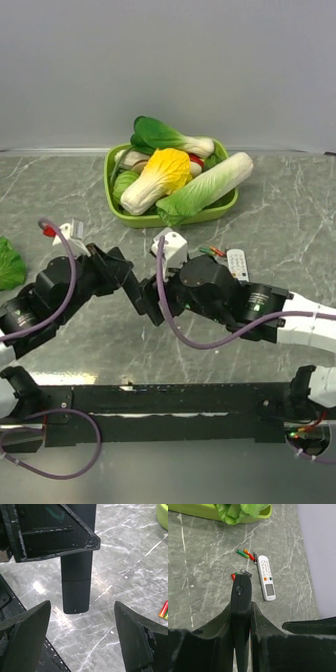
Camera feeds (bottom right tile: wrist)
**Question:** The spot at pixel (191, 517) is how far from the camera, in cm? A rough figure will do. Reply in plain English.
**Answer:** The z-distance from the camera to the spot at pixel (191, 517) is 36cm.

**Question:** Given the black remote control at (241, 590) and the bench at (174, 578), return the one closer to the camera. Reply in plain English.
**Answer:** Weighing the black remote control at (241, 590) against the bench at (174, 578) for camera distance, the nearer is the black remote control.

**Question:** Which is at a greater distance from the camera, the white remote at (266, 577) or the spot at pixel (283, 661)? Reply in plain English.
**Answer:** Of the white remote at (266, 577) and the spot at pixel (283, 661), the one with the larger depth is the white remote at (266, 577).

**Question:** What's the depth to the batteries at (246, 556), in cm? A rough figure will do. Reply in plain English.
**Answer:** The estimated depth of the batteries at (246, 556) from the camera is 45cm.

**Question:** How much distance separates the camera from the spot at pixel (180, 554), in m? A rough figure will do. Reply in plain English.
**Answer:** In camera coordinates, the spot at pixel (180, 554) has a depth of 0.32m.

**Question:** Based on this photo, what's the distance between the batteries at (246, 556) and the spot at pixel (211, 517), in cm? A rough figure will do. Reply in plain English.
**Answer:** The spot at pixel (211, 517) lies at a distance from the batteries at (246, 556) of about 14cm.

